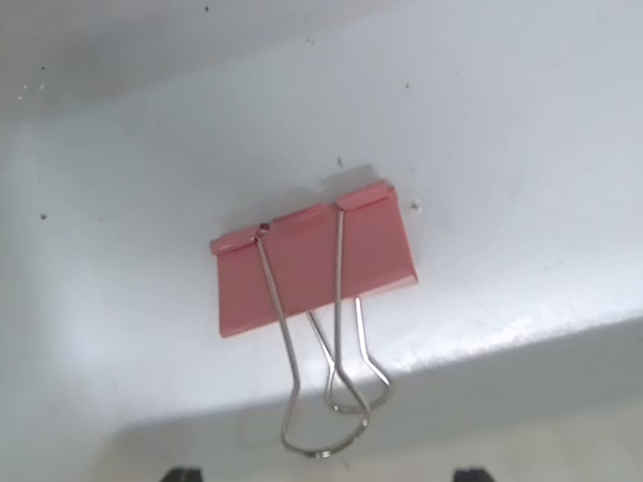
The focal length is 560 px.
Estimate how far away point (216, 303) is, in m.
0.157
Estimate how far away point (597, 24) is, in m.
0.136
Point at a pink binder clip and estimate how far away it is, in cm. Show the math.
Pixel: (326, 254)
Opposite edges: (291, 214), (365, 429)
Size in the image = √((365 − 291)² + (429 − 214)²) = 227 px
Real size ≈ 6.3 cm
Depth = focal length × real size ÷ size in the image = 560 × 6.3 ÷ 227 = 15.5 cm
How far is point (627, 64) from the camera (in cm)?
13.7
